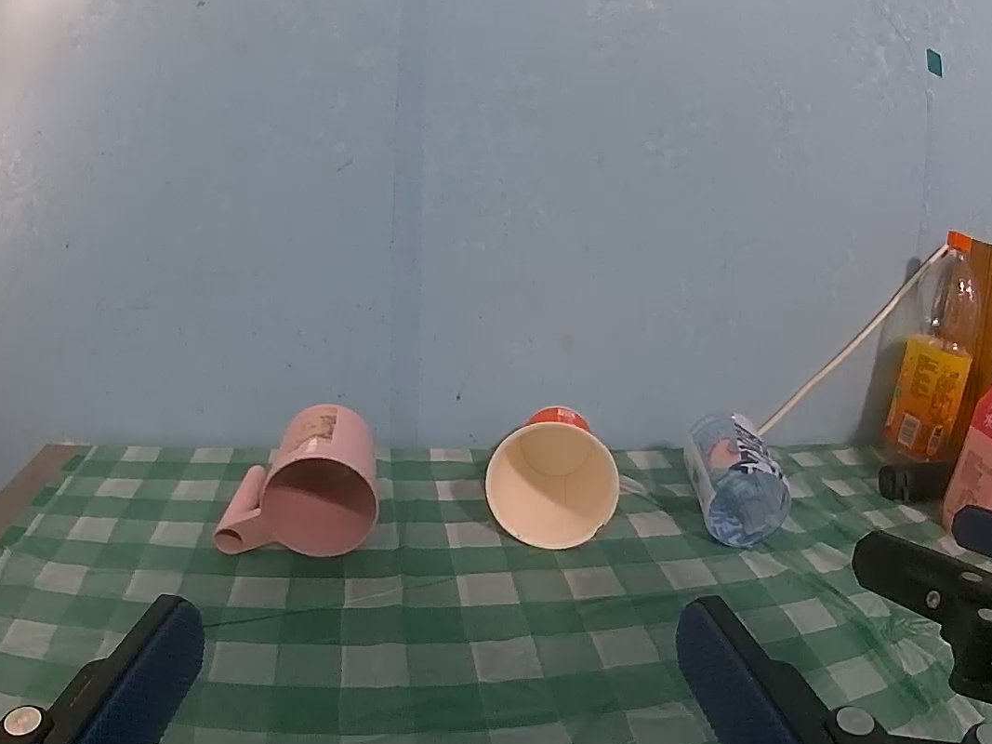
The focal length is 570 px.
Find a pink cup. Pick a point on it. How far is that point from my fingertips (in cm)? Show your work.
Where the fingertips would meet: pixel (435, 579), depth ≈ 13.1 cm
Pink cup: pixel (313, 503), depth ≈ 36.8 cm
Ahead = object depth - fingertip depth = 36.8 - 13.1 = 23.7 cm
Right of the fingertips ≈ -8.0 cm
Down from the fingertips ≈ 1.3 cm
Distance = √(ahead² + right² + down²) = √(23.7² + (-8.0)² + 1.3²) = 25.0 cm
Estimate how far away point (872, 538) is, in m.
0.138
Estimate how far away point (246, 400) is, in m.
0.483
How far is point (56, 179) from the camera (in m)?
0.382
